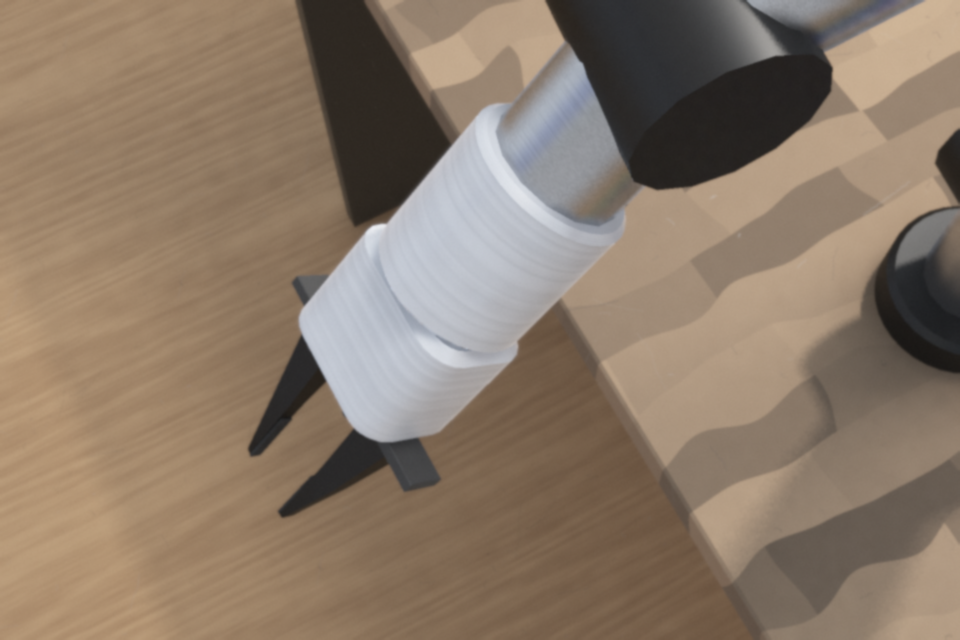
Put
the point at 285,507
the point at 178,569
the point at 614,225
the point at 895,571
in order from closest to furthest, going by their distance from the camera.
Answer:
the point at 614,225, the point at 285,507, the point at 895,571, the point at 178,569

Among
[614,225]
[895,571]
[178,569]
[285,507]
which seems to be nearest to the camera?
[614,225]

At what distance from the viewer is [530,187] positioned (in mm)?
459

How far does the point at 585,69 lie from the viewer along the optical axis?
436mm

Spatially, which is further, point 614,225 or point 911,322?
point 911,322

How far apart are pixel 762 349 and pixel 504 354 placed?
29.4cm

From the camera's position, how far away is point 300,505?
58.8cm

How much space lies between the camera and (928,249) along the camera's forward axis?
0.753 m

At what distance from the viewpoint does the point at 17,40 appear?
5.222 feet

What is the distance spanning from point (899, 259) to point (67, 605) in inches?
36.89

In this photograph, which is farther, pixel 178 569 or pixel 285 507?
pixel 178 569

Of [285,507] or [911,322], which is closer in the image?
[285,507]

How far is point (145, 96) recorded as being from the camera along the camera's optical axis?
5.108 ft

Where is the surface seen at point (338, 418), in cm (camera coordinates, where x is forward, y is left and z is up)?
(139.4, 15.3, -10.7)

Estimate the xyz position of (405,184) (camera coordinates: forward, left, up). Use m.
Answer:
(1.456, 0.084, 0.153)

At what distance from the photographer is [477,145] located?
1.523 ft

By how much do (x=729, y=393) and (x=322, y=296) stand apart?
0.313 m

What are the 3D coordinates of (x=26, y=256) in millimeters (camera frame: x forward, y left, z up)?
(1477, 519, 73)

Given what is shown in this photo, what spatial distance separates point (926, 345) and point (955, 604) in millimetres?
145

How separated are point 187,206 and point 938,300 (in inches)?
38.47

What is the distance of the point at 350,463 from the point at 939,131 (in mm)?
475

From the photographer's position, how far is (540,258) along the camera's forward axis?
467mm

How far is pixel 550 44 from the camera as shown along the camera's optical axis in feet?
2.804
